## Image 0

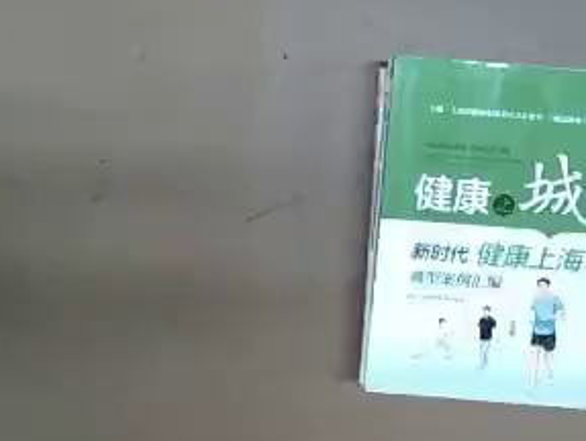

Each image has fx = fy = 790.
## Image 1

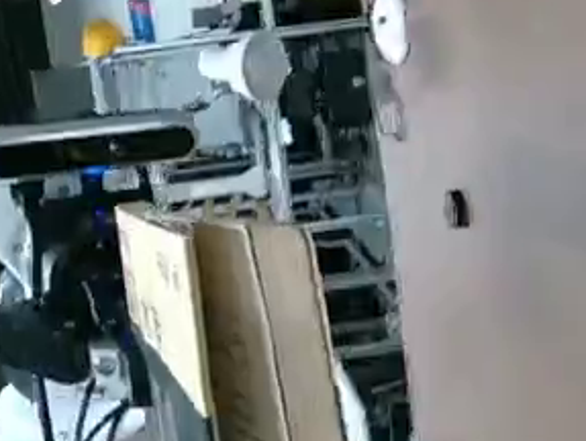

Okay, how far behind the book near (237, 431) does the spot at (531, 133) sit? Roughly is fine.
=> roughly 587 millimeters
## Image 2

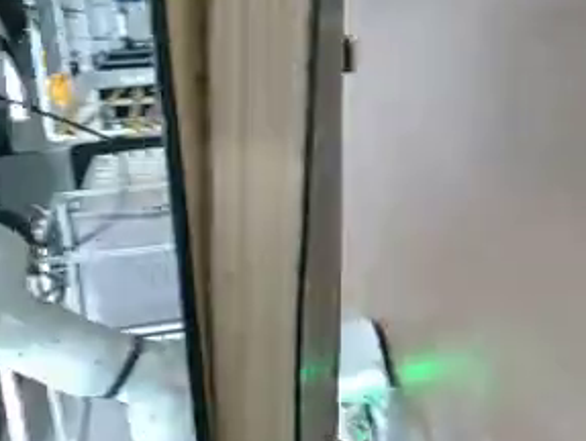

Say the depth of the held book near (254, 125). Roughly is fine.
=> roughly 94 millimeters
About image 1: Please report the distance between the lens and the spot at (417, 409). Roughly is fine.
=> roughly 1669 millimeters
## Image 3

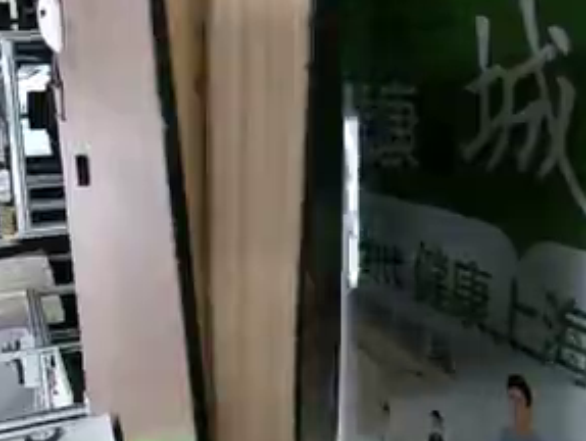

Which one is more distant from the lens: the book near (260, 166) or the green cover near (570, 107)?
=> the green cover
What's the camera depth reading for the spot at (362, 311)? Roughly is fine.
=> roughly 258 millimeters
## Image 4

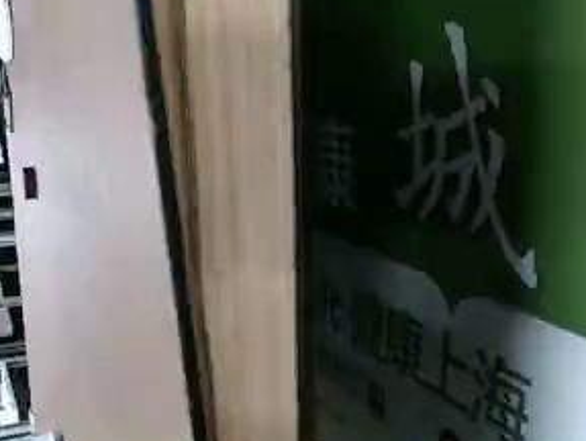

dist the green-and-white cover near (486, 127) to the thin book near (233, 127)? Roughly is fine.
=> roughly 73 millimeters
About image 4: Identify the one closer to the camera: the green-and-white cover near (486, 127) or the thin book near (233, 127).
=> the thin book
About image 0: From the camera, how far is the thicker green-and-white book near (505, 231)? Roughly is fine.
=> roughly 549 millimeters
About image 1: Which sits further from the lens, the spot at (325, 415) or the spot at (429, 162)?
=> the spot at (429, 162)
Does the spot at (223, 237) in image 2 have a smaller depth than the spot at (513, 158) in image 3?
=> yes
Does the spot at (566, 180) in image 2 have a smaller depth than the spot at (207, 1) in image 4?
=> no
